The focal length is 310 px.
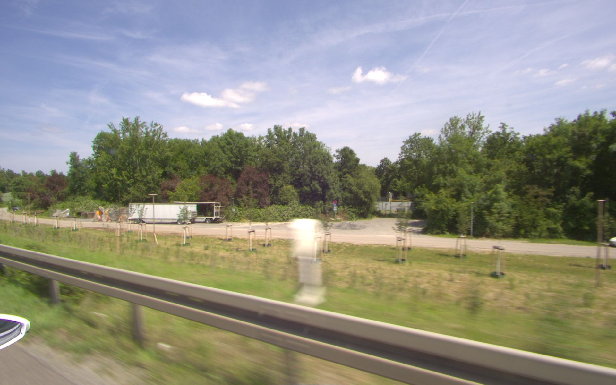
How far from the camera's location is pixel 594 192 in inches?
1439

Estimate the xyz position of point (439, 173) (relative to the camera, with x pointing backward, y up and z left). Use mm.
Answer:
(-45447, 3428, -18892)

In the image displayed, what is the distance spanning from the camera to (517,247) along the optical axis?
3094 cm

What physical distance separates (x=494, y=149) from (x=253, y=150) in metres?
44.9

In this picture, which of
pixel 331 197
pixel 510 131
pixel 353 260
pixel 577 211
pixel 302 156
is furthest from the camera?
pixel 302 156

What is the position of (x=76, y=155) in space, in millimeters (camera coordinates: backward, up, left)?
(-74914, 9790, 55167)

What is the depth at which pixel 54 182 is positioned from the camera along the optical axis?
7345 cm

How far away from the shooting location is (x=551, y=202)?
35.1 m

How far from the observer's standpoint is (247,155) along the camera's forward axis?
66416 mm

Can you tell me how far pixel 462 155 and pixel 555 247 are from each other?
2562 cm

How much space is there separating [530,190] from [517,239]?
540cm

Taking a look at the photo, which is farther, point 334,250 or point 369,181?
point 369,181

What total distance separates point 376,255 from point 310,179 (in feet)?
107

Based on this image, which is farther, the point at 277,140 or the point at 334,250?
the point at 277,140

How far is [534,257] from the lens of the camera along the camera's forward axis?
27256 mm

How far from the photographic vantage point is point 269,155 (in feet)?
199

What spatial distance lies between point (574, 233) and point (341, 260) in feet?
96.6

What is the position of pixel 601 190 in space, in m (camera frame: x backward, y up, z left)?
(-36.60, 0.85, -34.05)

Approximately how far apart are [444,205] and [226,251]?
26620mm

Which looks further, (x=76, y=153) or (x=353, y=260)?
(x=76, y=153)

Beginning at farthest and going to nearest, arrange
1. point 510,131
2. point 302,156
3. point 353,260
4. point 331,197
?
point 302,156 → point 331,197 → point 510,131 → point 353,260

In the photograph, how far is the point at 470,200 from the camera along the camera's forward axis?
38428mm

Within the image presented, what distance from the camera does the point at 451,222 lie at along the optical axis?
3849 centimetres
